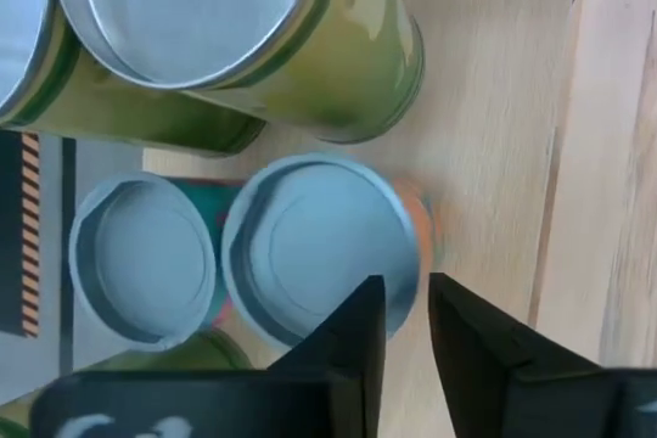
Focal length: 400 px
If the aim is to nudge the green-labelled can @ (x=150, y=287) so it ends up nearer the grey-lidded can @ (x=331, y=225), should the gripper contact the green-labelled can @ (x=150, y=287) on its right or left side from the camera's perspective?
=> left
Sweeping the gripper from the image's left edge toward its right edge, which object does it meet first, the green-labelled can @ (x=150, y=287) or the grey-lidded can @ (x=331, y=225)?
=> the green-labelled can
